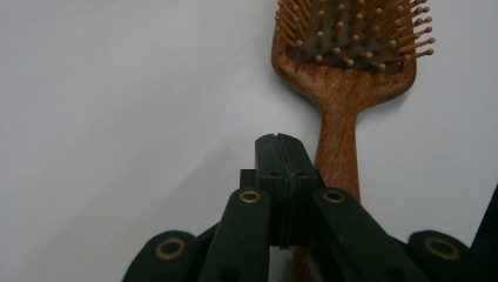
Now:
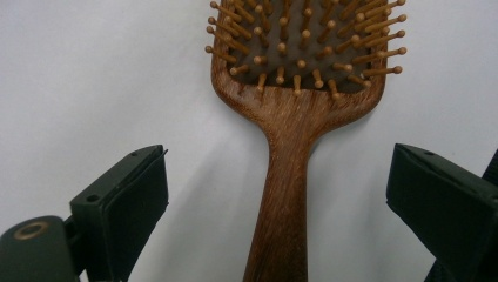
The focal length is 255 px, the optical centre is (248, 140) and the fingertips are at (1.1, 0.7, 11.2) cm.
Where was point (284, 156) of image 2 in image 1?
[336, 117]
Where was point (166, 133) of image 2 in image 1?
[226, 105]
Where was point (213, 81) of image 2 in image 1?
[273, 61]
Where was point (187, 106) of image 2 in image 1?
[244, 86]
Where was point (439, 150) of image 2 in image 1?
[467, 133]
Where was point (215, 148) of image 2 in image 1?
[269, 119]
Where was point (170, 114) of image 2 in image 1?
[230, 91]
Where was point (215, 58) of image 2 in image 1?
[276, 44]
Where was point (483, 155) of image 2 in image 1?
out of view
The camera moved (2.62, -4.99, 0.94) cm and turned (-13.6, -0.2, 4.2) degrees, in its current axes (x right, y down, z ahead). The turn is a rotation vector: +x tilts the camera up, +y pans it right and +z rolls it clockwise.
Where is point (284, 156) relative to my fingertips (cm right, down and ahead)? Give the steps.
Match in image 1: (336, 117)
Lens distortion: small
With the camera's turn undone = (336, 117) rotated by (13.6, 0.2, -4.2) degrees = (338, 46)
Shift in y = 46 - 156 = -110 px
Pixels from centre = 46 - 140 = -94 px
Depth = (focal length * move down - pixels from centre * move ahead) / shift = (255 * (-4.99) - (-94) * 0.94) / (-110) = (-1272.45 - (-88.36)) / (-110) = -1184.09 / (-110) = 10.8 cm
Right of the camera = (x - centre x) * depth / focal length = (284 - 248) * 10.8 / 255 = 1.5 cm
Down from the camera = (y - centre y) * depth / focal length = (156 - 140) * 10.8 / 255 = 0.7 cm
From the fingertips = (right, down, depth) - fingertips = (1.5, 0.7, 10.8) - (1.1, 0.7, 11.2) = (0.4, 0.0, -0.4) cm
Is that point where the fingertips would close? yes
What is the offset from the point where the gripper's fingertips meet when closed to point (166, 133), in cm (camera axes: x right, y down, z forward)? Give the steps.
Match in image 1: (226, 105)
Lens distortion: small
With the camera's turn undone = (226, 105) rotated by (13.6, 0.2, -4.2) degrees = (221, 42)
Shift in y = 42 - 133 = -91 px
Pixels from centre = 42 - 140 = -98 px
Depth = (focal length * move down - pixels from centre * move ahead) / shift = (255 * (-4.99) - (-98) * 0.94) / (-91) = (-1272.45 - (-92.12)) / (-91) = -1180.33 / (-91) = 13.0 cm
Right of the camera = (x - centre x) * depth / focal length = (166 - 248) * 13.0 / 255 = -4.2 cm
Down from the camera = (y - centre y) * depth / focal length = (133 - 140) * 13.0 / 255 = -0.4 cm
From the fingertips = (right, down, depth) - fingertips = (-4.2, -0.4, 13.0) - (1.1, 0.7, 11.2) = (-5.3, -1.1, 1.8) cm
Is that point where the fingertips would close? no
